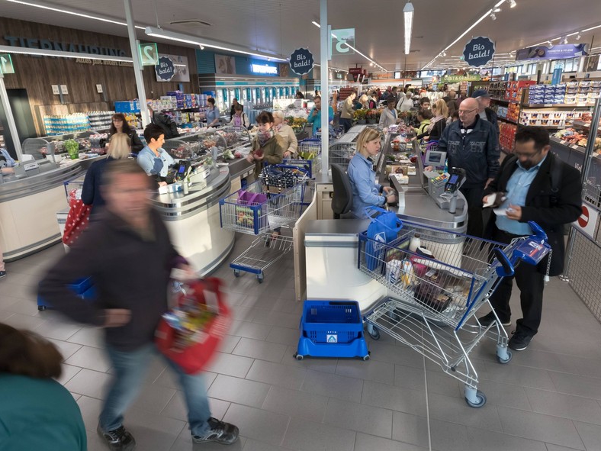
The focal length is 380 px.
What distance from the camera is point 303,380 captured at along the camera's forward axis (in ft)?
10.3

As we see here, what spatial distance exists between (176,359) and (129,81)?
14.4m

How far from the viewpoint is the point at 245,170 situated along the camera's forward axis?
7.18 meters

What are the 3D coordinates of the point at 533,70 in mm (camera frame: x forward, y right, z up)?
(24617, 15184, 10084)

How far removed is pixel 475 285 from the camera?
104 inches

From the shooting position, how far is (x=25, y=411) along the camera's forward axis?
107 centimetres

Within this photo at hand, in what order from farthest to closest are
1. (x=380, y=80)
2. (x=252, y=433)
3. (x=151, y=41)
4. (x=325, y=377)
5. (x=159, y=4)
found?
1. (x=380, y=80)
2. (x=151, y=41)
3. (x=159, y=4)
4. (x=325, y=377)
5. (x=252, y=433)

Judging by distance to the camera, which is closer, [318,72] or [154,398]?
[154,398]

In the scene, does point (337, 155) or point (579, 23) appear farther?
point (579, 23)

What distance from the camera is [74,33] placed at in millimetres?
11737

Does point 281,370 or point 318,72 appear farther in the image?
point 318,72

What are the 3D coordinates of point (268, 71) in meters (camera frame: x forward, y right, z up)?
(24.84, -2.09, 9.99)

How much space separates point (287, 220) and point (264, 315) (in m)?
1.21

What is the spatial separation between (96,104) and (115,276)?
1279 centimetres

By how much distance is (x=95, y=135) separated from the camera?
8329 mm

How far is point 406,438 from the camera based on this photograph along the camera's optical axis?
2594 millimetres

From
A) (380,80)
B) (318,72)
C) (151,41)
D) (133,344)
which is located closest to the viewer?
(133,344)

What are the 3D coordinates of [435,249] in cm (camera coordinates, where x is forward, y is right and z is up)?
(330, 118, -21)

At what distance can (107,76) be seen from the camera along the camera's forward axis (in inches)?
513

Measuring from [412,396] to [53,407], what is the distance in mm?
2522

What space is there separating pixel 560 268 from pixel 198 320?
9.58 ft

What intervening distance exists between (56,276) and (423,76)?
49453mm

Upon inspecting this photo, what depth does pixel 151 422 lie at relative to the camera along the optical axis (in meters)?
2.78
